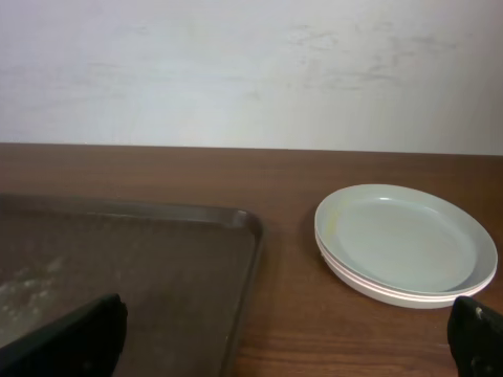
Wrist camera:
The Euclidean distance from the gripper fingertips to the tray seen at (51,251) is 37.6 centimetres.
For alignment with the white plate seen at (400,237), the direction of travel is right.
Only counting the approach direction, the white plate seen at (400,237) is forward of the fingertip plane by 26.0 centimetres.
